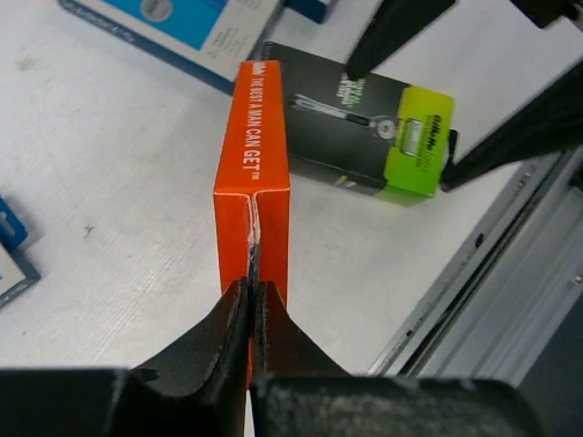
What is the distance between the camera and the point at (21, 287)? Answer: 37.8 centimeters.
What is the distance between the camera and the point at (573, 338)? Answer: 46.8 centimeters.
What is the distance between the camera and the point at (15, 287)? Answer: 36.9 centimeters.
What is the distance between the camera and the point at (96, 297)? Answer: 40.3 centimeters.
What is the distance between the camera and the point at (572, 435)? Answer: 45.2 centimeters.
